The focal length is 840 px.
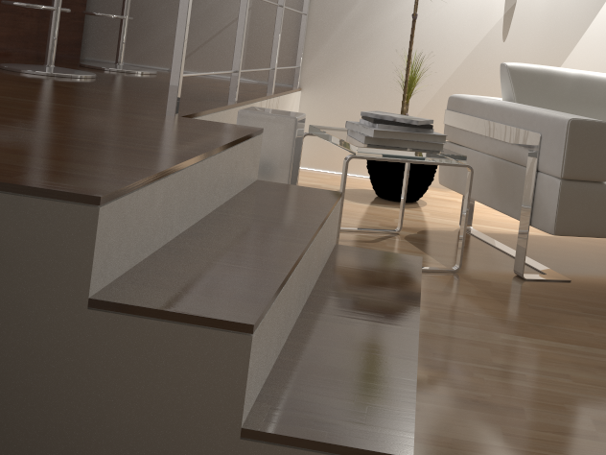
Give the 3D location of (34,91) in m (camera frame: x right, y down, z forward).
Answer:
(-0.85, -0.43, 2.67)

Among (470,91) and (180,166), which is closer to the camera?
(180,166)

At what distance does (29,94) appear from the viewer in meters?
2.57

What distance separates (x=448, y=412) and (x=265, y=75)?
3177 mm

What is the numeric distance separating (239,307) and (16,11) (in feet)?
10.3

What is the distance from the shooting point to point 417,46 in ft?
14.9

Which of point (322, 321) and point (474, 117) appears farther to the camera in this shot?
point (474, 117)

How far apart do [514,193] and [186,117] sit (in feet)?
3.98

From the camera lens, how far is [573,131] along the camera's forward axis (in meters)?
2.69

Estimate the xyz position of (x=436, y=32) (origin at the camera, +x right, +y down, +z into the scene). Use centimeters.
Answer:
(74, -106, 451)

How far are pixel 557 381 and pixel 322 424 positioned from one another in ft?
2.99

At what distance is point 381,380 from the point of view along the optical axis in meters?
1.53

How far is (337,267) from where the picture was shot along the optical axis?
222 cm

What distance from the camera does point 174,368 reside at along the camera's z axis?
1301 mm

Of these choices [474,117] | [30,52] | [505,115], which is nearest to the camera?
[505,115]

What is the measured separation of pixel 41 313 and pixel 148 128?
881 mm

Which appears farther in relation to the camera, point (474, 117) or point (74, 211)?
point (474, 117)

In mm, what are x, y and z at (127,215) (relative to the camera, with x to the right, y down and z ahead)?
(-284, -22, 1399)

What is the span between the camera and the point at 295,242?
1.78 m

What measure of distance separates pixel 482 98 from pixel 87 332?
7.60 ft

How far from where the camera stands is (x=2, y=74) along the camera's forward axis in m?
3.16

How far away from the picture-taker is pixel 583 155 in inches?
107

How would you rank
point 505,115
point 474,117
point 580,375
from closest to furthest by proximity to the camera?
point 580,375 < point 505,115 < point 474,117
